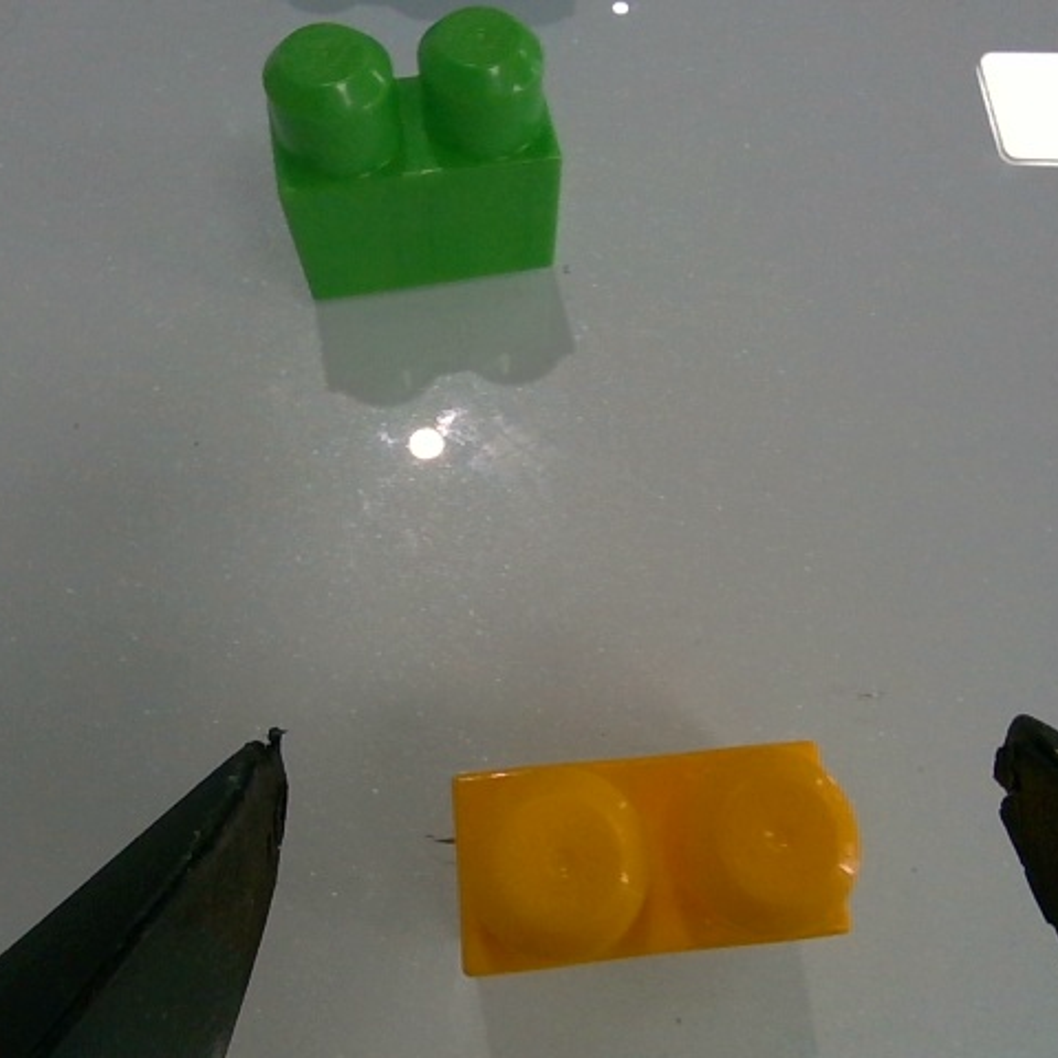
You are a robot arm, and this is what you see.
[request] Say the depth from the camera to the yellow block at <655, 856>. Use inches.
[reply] 5.3 in.
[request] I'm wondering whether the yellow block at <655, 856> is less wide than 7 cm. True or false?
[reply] True.
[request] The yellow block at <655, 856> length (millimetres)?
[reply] 58 mm.
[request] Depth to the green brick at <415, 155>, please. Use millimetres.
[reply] 194 mm.
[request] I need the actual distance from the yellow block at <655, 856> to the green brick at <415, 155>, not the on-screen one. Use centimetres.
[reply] 15.3 cm.
